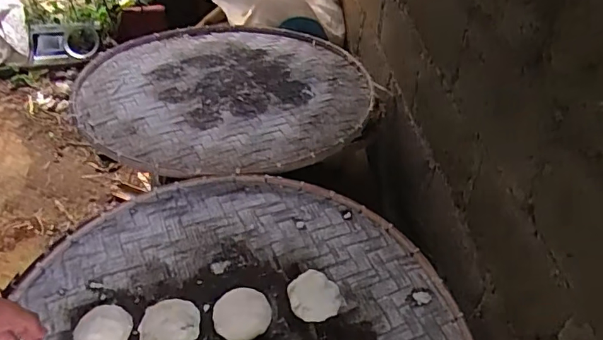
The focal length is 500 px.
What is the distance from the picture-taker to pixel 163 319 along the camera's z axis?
71.4cm

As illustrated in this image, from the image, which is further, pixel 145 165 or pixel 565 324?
pixel 145 165

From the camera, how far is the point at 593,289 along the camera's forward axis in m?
0.613

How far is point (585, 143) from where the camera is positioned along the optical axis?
60.3cm

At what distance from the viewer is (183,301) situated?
0.755 m

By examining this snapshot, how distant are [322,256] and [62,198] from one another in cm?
129.1

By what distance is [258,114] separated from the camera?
1103mm

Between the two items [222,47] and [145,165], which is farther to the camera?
[222,47]

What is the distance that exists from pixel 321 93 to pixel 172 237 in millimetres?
523

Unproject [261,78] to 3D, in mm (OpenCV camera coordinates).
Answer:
(-98, -224, 1210)

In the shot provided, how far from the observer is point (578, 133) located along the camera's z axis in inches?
24.12

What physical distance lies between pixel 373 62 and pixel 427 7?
345 mm

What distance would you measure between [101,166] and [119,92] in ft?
2.594

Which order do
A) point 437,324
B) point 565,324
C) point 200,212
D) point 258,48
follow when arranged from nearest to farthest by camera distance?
point 565,324 < point 437,324 < point 200,212 < point 258,48

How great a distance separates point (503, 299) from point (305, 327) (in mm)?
354

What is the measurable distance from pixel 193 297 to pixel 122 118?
0.480 meters

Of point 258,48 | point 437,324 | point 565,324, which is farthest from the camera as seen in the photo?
point 258,48

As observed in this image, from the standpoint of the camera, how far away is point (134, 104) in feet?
3.674

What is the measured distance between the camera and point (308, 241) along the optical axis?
873 mm

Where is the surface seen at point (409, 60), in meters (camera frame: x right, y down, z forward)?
(0.255, -0.258, 1.172)

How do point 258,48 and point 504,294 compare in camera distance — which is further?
point 258,48

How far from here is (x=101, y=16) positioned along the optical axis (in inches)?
88.63

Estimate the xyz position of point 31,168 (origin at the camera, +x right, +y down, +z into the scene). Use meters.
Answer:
(-1.000, -0.006, 1.837)
